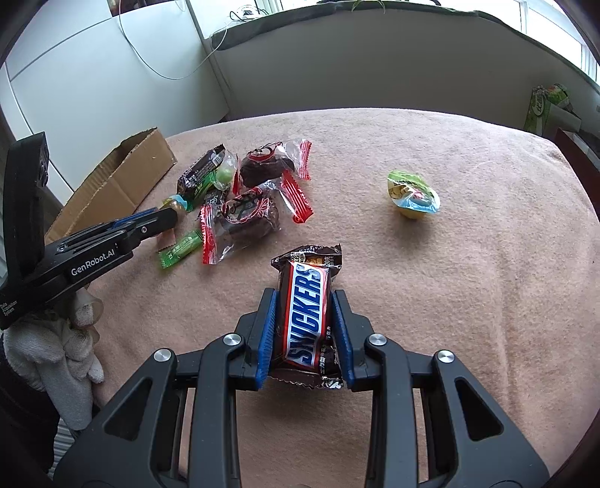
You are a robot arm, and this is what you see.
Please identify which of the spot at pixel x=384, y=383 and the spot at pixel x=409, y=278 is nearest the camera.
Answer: The spot at pixel x=384, y=383
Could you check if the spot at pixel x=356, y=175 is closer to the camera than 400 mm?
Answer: Yes
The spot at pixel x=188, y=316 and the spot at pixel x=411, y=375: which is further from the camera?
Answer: The spot at pixel x=188, y=316
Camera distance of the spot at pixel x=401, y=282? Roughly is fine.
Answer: 128 mm
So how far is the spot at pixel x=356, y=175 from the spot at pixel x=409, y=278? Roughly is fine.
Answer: 103 mm
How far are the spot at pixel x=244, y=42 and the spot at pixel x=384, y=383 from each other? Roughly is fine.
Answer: 841 mm
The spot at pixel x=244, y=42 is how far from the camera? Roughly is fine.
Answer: 527 mm
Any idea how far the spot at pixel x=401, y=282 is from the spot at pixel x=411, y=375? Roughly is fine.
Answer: 72 mm
